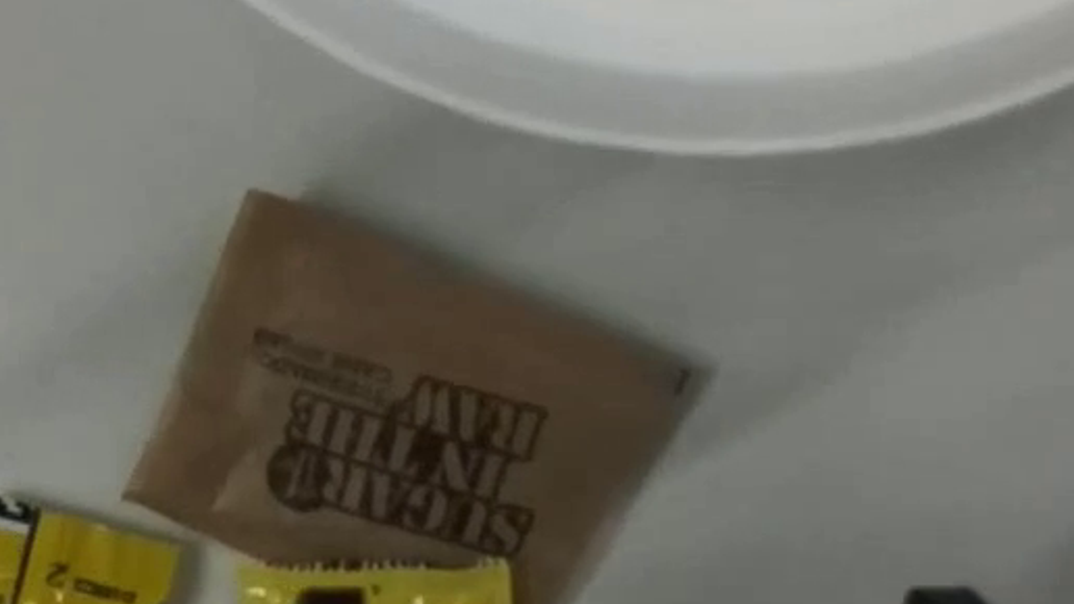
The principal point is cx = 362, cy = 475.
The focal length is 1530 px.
xyz of the brown sugar packet relative to the camera, in cm, axes x right, y up, z backward.
(0.7, 0.8, -20.7)
What translation vector, in cm, points from the camera to the yellow sauce package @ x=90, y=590? Axes: x right, y up, z backward.
(-3.8, -1.6, -21.5)
